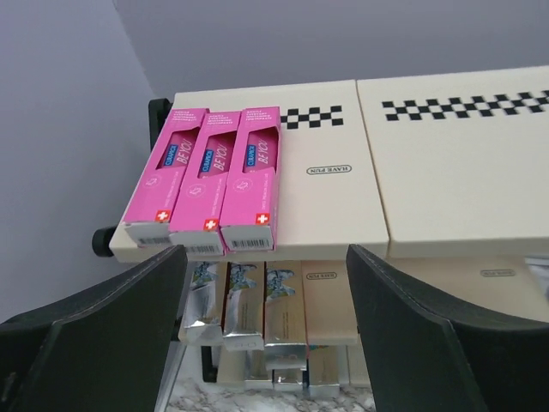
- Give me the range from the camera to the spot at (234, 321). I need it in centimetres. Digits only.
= 39.3
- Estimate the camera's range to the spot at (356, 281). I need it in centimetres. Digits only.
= 13.7
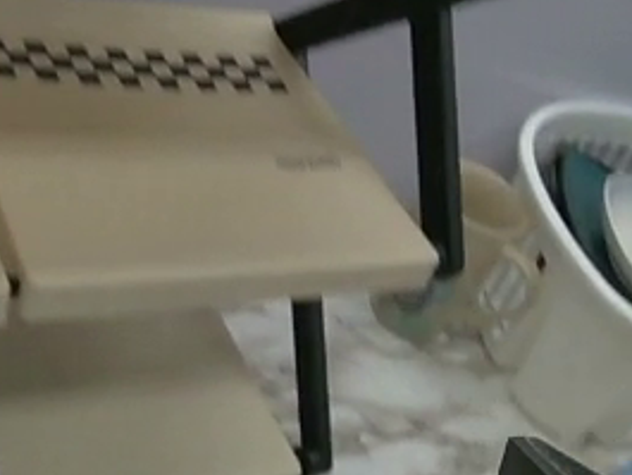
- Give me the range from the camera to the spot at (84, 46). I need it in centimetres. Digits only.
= 55.6
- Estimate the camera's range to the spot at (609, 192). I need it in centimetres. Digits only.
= 85.2
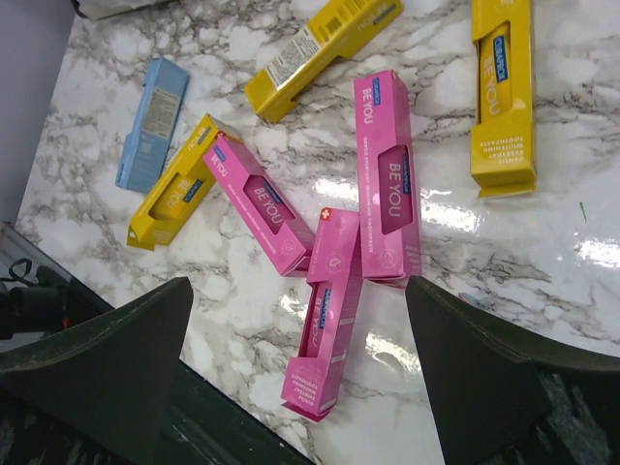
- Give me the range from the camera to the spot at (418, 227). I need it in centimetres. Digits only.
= 29.5
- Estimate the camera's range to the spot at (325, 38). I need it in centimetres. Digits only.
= 32.7
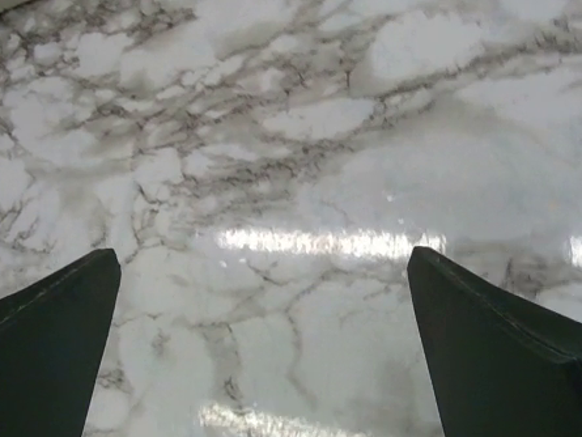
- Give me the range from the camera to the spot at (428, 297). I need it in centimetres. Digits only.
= 13.2
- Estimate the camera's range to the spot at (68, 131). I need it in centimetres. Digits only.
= 41.6
